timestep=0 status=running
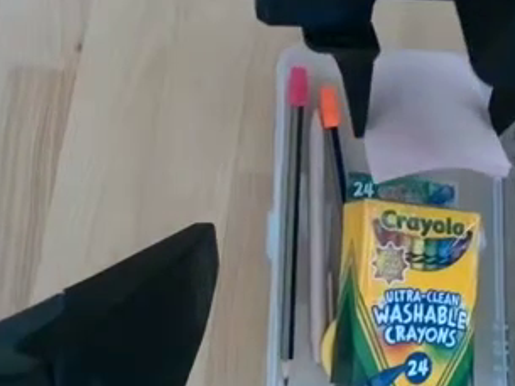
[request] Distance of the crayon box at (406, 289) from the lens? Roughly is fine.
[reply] The crayon box at (406, 289) has a depth from the camera of 11 in.
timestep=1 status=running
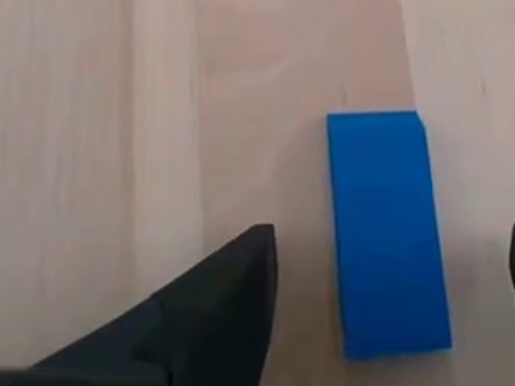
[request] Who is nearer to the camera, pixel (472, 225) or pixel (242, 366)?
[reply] Between pixel (472, 225) and pixel (242, 366), the one closer to the camera is pixel (242, 366).
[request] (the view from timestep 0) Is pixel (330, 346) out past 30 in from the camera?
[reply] no
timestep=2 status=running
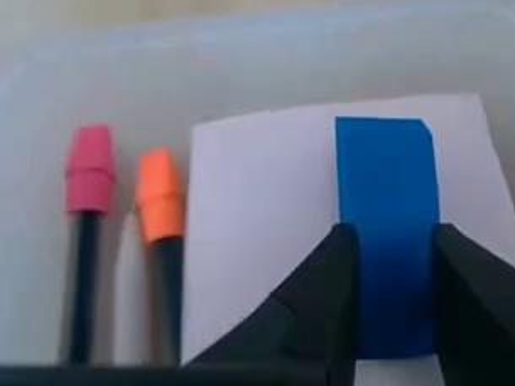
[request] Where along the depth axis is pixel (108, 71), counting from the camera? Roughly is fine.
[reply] The image puts pixel (108, 71) at a depth of 7 in.
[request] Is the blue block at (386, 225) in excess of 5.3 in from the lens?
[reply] no
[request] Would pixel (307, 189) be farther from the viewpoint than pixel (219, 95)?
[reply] no
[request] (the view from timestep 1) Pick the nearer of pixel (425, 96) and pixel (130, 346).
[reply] Measured from the camera, the closer of pixel (425, 96) and pixel (130, 346) is pixel (130, 346).
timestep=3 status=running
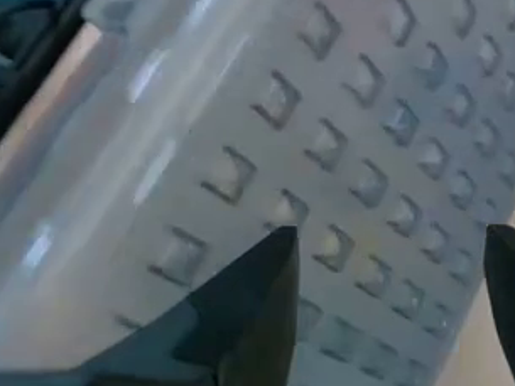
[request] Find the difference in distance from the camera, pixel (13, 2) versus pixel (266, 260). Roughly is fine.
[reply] The front-to-back separation from pixel (266, 260) back to pixel (13, 2) is 10 in.
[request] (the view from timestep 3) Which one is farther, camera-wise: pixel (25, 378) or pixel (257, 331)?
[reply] As for pixel (25, 378) and pixel (257, 331), the farther away is pixel (257, 331).
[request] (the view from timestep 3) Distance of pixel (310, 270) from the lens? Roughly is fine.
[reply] Measured from the camera, pixel (310, 270) is 5 in away.
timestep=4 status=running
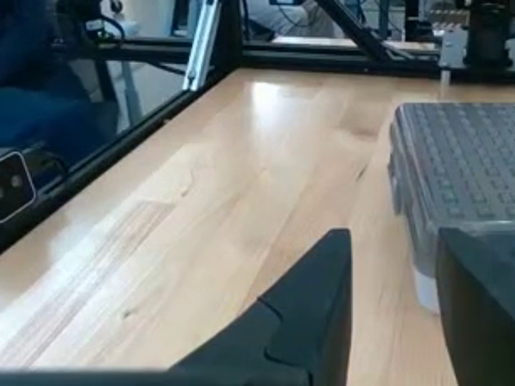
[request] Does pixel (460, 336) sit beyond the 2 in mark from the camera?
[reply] yes
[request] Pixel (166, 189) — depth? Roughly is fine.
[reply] The distance between the camera and pixel (166, 189) comes out to 19 in.
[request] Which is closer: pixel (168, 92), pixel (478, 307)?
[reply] Comparing pixel (168, 92) and pixel (478, 307), the smaller distance from the camera belongs to pixel (478, 307).
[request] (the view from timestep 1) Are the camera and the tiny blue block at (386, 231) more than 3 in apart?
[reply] yes
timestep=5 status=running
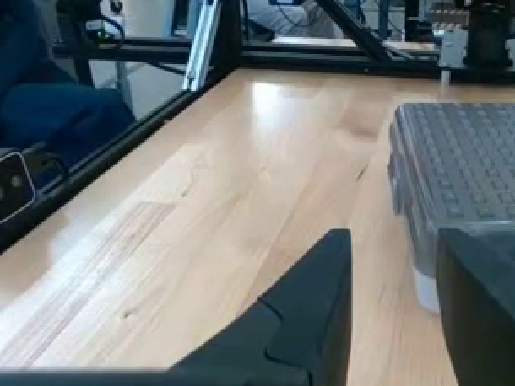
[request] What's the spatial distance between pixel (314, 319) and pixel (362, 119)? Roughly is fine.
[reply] Between pixel (314, 319) and pixel (362, 119), the distance is 22 in.
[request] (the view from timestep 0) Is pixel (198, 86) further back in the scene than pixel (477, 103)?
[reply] yes
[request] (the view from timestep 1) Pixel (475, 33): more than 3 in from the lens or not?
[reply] yes
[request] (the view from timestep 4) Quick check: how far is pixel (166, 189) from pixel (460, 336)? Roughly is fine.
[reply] A straight line from pixel (166, 189) to pixel (460, 336) would be 16 in long.
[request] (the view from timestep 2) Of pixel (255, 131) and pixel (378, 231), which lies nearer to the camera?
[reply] Looking at pixel (255, 131) and pixel (378, 231), the camera sits closer to pixel (378, 231).
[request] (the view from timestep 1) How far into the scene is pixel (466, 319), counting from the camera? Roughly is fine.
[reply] In camera coordinates, pixel (466, 319) has a depth of 5 in.
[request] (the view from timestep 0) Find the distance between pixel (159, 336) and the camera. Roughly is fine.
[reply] In camera coordinates, pixel (159, 336) has a depth of 4 in.
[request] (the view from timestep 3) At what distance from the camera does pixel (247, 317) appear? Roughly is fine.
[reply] Pixel (247, 317) appears at a camera distance of 3 in.
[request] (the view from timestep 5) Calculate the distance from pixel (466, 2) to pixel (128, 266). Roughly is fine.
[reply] The straight-line distance between pixel (466, 2) and pixel (128, 266) is 20 in.
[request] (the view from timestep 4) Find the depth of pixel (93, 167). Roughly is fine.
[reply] Pixel (93, 167) is at a depth of 21 in.
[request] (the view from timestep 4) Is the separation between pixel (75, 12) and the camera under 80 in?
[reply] yes
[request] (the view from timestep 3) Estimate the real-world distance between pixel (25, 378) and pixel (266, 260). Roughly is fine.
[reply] Going straight from pixel (25, 378) to pixel (266, 260) covers 2 in.
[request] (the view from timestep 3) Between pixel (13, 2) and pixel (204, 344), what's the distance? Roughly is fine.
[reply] distance from pixel (13, 2) to pixel (204, 344) is roughly 14 in
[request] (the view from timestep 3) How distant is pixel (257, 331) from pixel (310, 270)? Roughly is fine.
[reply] The estimated distance from pixel (257, 331) to pixel (310, 270) is 2 in.
